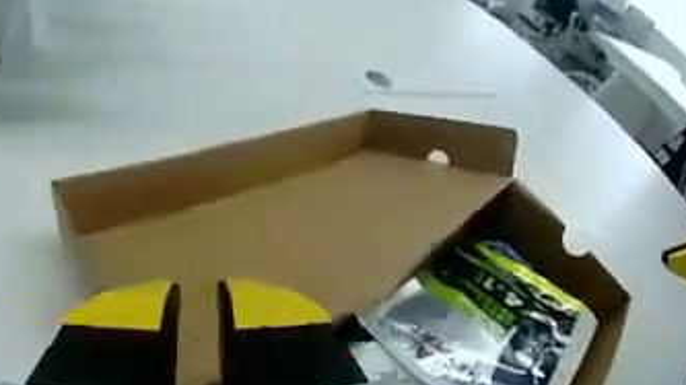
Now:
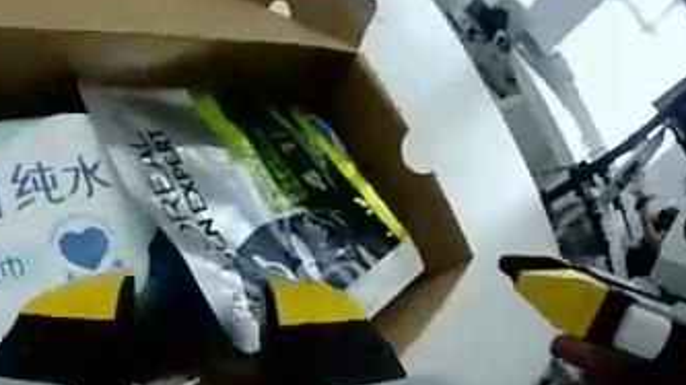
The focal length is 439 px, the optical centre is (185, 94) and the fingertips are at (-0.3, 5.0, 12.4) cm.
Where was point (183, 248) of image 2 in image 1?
out of view
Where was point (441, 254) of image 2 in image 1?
[607, 306]
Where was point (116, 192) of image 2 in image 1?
[414, 383]
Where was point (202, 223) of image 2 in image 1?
[468, 376]
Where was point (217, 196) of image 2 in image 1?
[468, 353]
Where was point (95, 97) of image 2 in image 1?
[373, 324]
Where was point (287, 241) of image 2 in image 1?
[515, 359]
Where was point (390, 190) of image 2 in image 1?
[559, 274]
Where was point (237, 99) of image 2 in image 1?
[444, 263]
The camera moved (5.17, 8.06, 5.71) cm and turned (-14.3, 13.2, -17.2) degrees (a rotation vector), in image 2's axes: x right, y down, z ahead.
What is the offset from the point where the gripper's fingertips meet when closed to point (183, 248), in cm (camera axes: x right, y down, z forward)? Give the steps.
Match in image 1: out of view, so can't triangulate
Estimated depth ≈ 13.4 cm
Right of the camera ≈ -0.1 cm
Down from the camera ≈ 4.9 cm
From the fingertips = (right, down, depth) - fingertips = (-0.1, 4.9, 13.4) - (-0.3, 5.0, 12.4) = (0.2, -0.1, 1.0) cm
Between the fingers? maybe
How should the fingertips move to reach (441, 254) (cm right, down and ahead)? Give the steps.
Match in image 1: (607, 306)
Lens distortion: too large to triangulate
Estimated depth ≈ 21.3 cm
Right of the camera ≈ 15.0 cm
Down from the camera ≈ 9.4 cm
From the fingertips = (right, down, depth) - fingertips = (15.0, 9.4, 21.3) - (-0.3, 5.0, 12.4) = (15.3, 4.4, 8.9) cm
Between the fingers? no
